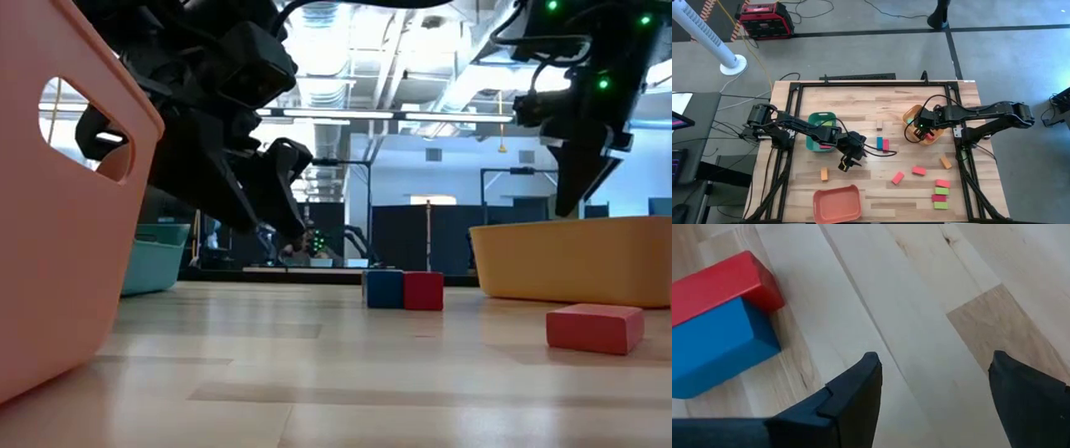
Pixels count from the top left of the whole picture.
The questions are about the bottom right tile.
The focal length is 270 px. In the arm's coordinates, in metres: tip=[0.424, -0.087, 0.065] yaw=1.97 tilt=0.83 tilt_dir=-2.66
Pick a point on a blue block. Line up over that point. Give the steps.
Blue block: pixel (705, 347)
Where the gripper would land: (936, 393)
Offset right in the picture ≈ -0.120 m
Offset up in the picture ≈ 0.018 m
Picture right, in the arm's axes = (cos(yaw), sin(yaw)) = (cos(1.97), sin(1.97)) = (-0.389, 0.921)
Picture up, in the arm's axes = (-sin(yaw), cos(yaw)) = (-0.921, -0.389)
Move = offset right × picture right + offset up × picture up = -0.120 × (-0.389, 0.921) + 0.018 × (-0.921, -0.389) = (0.030, -0.118) m
Goal = tip + move = (0.424, -0.087) + (0.030, -0.118) = (0.454, -0.205) m
Distance to move = √(0.030² + (-0.118)²) = 0.122 m
Already lined up (within 0.02 m)? 0.122 ≥ 0.02, so no
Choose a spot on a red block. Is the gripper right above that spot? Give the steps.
Red block: pixel (715, 288)
Where the gripper would land: (936, 393)
Offset right in the picture ≈ -0.124 m
Offset up in the picture ≈ 0.053 m
Picture right, in the arm's axes = (cos(yaw), sin(yaw)) = (cos(1.97), sin(1.97)) = (-0.389, 0.921)
Picture up, in the arm's axes = (-sin(yaw), cos(yaw)) = (-0.921, -0.389)
Move = offset right × picture right + offset up × picture up = -0.124 × (-0.389, 0.921) + 0.053 × (-0.921, -0.389) = (-0.001, -0.135) m
Goal = tip + move = (0.424, -0.087) + (-0.001, -0.135) = (0.423, -0.222) m
Distance to move = √((-0.001)² + (-0.135)²) = 0.135 m
Lined up (within 0.02 m)? 0.135 ≥ 0.02, so no
